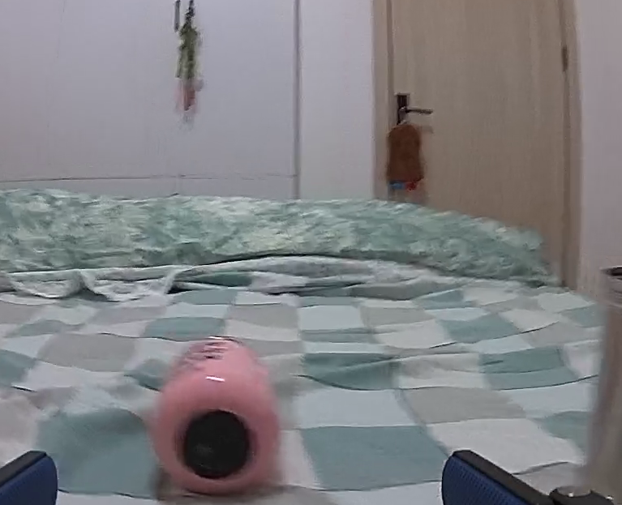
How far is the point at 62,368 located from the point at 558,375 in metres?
0.52

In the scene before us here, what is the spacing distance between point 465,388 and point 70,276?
727mm

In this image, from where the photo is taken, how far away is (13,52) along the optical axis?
83.82 inches

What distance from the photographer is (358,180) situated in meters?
2.33

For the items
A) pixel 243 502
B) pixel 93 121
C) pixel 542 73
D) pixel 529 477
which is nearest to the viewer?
pixel 243 502

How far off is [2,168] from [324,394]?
208.3 cm

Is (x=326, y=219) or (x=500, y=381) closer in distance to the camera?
(x=500, y=381)

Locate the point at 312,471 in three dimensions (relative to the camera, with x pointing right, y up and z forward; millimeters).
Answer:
(3, -143, 380)

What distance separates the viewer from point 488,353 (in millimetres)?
673

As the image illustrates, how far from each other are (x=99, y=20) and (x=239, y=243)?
5.064ft

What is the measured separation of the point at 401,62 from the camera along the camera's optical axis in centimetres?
231.7

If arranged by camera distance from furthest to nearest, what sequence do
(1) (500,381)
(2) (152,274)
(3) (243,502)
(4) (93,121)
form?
(4) (93,121) > (2) (152,274) > (1) (500,381) > (3) (243,502)

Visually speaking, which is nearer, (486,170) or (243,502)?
(243,502)

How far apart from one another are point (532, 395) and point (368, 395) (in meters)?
0.16

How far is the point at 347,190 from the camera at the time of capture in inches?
91.68

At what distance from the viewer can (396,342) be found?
753mm

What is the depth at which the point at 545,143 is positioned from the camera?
2413mm

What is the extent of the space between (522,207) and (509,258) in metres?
1.31

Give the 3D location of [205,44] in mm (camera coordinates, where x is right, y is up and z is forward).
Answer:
(-390, 805, 2220)

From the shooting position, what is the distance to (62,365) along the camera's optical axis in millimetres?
590

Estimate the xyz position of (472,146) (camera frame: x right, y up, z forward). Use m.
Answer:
(0.654, 0.434, 2.375)

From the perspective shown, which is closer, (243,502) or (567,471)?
(243,502)

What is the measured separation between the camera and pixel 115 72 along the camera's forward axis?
86.08 inches
